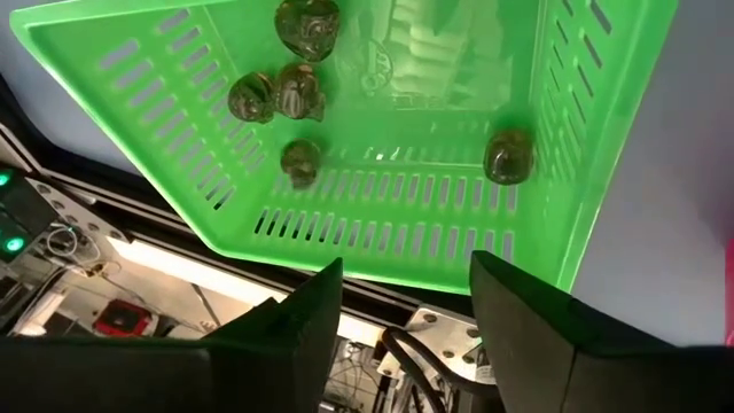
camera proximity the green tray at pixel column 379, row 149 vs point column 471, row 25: Point column 471, row 25
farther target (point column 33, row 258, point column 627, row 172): Point column 33, row 258
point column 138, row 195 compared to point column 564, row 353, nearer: Point column 564, row 353
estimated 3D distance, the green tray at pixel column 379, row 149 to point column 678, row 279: 6.3 inches
